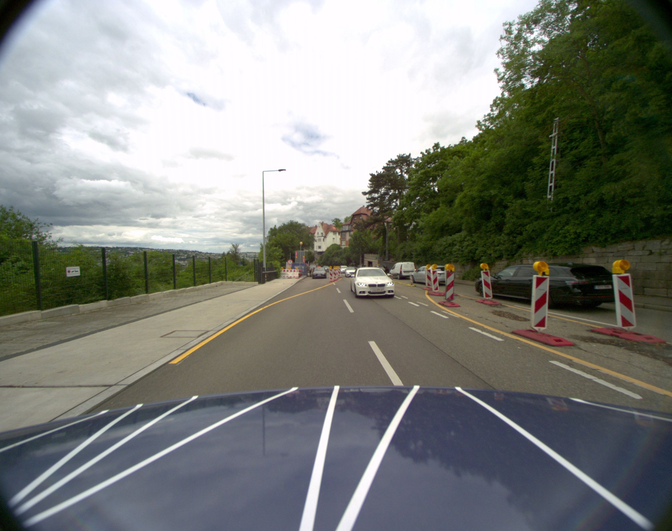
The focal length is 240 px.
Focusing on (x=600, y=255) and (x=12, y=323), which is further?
(x=600, y=255)

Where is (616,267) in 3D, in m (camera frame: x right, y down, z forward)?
(11.05, -0.03, 9.34)

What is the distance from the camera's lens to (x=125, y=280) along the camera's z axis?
9644mm

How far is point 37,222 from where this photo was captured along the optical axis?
14.1 meters

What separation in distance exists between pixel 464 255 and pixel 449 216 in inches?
297

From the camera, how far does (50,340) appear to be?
17.3 feet

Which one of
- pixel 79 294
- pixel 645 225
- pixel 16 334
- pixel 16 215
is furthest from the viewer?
pixel 16 215

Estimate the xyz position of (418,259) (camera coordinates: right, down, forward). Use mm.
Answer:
(9660, -1071, 28194)

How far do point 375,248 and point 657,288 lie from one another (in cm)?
6538

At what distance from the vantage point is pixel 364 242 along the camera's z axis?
69744 mm

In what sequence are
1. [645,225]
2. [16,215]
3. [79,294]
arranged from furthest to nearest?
[16,215]
[645,225]
[79,294]

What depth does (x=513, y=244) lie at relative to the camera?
587 inches

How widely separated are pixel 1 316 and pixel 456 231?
26.7 m

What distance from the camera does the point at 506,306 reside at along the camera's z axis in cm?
888

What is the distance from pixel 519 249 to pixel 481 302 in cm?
814

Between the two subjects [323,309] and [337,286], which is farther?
[337,286]

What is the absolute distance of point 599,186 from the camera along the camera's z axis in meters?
10.3

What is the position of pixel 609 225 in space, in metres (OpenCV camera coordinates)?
(10.84, -1.70, 9.38)

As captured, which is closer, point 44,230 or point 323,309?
point 323,309

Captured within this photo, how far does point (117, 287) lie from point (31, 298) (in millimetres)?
2127

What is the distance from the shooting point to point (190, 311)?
874cm

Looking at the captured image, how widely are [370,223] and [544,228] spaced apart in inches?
1117

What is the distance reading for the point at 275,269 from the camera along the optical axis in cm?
2522
